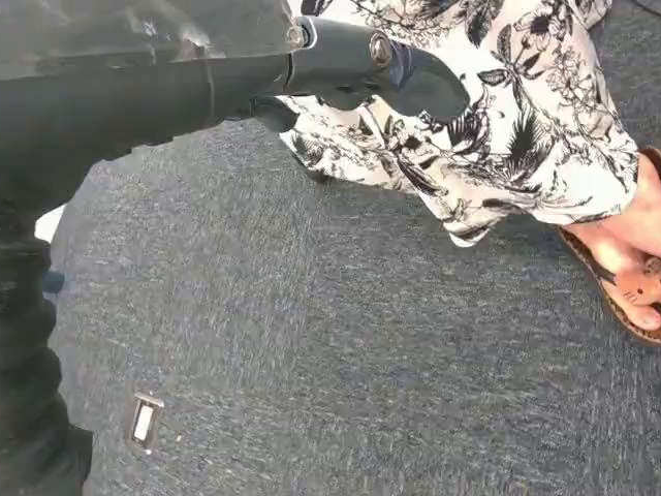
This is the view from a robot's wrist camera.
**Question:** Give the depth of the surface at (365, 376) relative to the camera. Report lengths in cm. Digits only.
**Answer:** 67.6

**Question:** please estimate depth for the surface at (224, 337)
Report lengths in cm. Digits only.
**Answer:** 89.2

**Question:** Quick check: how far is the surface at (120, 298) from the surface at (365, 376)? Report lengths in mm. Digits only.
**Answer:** 762

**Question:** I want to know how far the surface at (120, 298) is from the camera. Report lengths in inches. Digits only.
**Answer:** 45.5

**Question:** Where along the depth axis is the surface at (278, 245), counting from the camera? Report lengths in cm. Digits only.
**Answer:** 87.2

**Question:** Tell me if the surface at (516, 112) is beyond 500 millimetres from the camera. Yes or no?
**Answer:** No.

